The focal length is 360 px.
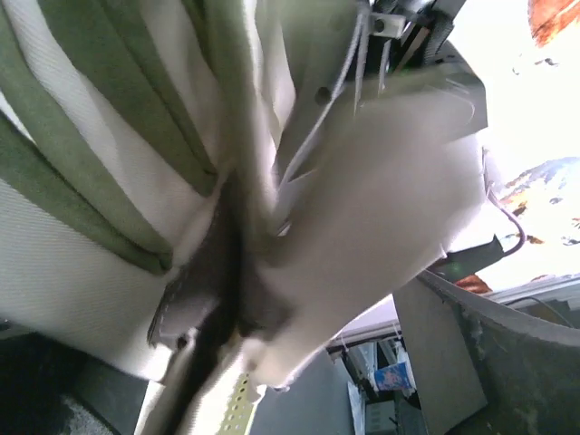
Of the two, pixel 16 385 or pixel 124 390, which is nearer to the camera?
pixel 16 385

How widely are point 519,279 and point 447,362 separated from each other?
2.995ft

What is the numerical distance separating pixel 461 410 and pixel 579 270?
0.952 metres

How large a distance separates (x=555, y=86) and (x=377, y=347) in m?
1.039

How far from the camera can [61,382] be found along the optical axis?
0.076 m

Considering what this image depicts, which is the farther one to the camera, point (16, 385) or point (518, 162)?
point (518, 162)

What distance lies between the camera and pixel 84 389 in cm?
8.4

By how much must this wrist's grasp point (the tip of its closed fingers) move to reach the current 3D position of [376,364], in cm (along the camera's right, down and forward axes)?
(34.1, 50.6, 113.8)

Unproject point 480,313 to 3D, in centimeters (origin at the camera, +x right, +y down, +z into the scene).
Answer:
(4.9, 2.3, 8.6)

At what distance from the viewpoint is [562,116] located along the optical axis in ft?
2.282

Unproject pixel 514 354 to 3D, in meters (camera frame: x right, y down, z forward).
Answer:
(0.046, 0.026, 0.069)

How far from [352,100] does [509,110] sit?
697mm

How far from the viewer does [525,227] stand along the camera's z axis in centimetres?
79.2

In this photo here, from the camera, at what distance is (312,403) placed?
0.806 meters

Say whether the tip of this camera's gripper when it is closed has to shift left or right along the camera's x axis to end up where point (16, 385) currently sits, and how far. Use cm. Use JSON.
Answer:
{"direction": "left", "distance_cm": 4.7}

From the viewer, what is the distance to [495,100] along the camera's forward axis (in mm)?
713

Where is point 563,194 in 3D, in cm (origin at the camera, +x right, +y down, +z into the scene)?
(59.7, -5.6, 74.8)

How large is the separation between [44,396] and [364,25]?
18.5 cm

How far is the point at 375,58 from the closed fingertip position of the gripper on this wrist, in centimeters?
12.5

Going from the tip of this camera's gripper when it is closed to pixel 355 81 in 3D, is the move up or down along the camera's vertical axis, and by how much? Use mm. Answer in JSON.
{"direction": "up", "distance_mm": 90}

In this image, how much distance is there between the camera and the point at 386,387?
3.780 ft

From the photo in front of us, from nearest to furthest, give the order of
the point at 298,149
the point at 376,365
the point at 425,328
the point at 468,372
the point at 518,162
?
the point at 468,372 < the point at 425,328 < the point at 298,149 < the point at 518,162 < the point at 376,365

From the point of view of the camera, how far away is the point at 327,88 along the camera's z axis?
172 mm

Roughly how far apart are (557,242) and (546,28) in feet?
1.464

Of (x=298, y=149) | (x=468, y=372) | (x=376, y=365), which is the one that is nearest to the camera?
(x=468, y=372)

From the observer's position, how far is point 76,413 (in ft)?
0.268

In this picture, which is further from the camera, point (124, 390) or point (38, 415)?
point (124, 390)
